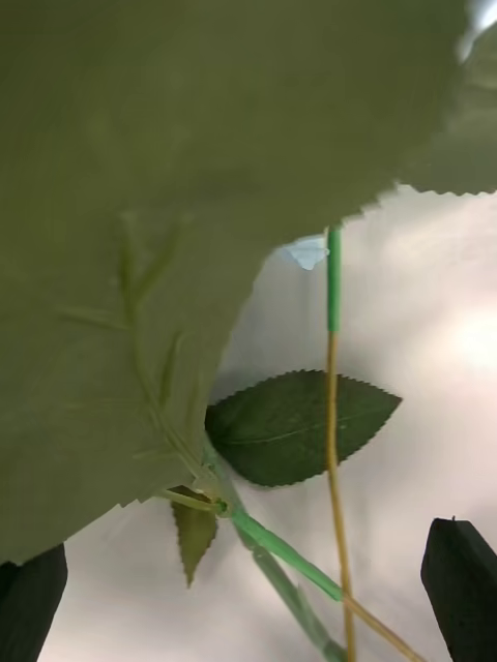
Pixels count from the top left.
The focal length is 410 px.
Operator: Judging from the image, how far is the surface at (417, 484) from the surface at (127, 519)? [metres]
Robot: About 0.105 metres.
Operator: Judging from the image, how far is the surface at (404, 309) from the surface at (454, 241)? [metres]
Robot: About 0.034 metres.
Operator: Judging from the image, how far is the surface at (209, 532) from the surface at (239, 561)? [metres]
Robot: About 0.014 metres.
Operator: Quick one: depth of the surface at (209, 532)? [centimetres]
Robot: About 14.4 centimetres.
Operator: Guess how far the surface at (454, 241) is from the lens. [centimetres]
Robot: About 15.7 centimetres.
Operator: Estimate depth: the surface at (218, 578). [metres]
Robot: About 0.141 metres.
